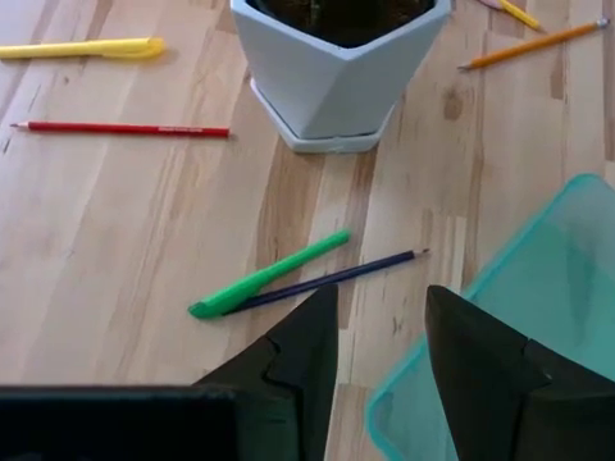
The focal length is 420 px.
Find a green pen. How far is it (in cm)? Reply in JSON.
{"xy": [213, 306], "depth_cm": 31.1}
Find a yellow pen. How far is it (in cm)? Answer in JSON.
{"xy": [131, 49], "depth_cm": 36.5}
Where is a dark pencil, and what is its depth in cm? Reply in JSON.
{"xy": [395, 260], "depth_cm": 34.3}
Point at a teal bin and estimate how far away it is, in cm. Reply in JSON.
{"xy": [597, 288], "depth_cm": 36.1}
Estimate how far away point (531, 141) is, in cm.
39.6
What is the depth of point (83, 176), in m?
0.332
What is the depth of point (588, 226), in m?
0.378
